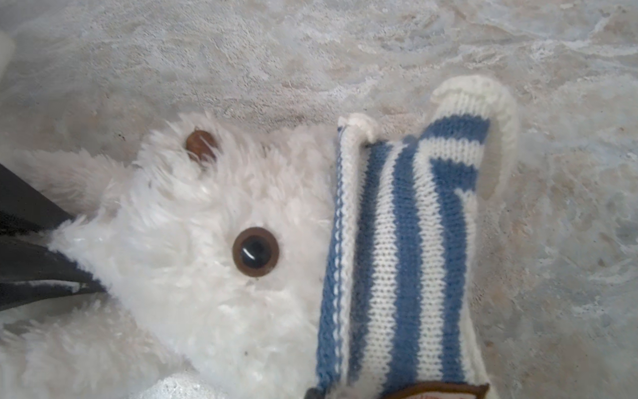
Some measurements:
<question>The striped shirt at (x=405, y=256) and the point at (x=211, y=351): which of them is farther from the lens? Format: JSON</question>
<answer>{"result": "point at (x=211, y=351)"}</answer>
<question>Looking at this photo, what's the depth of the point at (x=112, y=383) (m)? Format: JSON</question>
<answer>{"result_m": 0.140}</answer>
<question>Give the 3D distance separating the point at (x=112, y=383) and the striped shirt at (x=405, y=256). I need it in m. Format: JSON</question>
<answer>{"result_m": 0.135}</answer>
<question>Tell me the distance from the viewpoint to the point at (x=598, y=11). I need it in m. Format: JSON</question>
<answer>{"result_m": 0.296}</answer>
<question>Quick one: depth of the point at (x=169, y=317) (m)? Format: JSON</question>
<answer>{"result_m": 0.125}</answer>
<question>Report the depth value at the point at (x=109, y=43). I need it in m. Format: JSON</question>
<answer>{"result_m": 0.331}</answer>
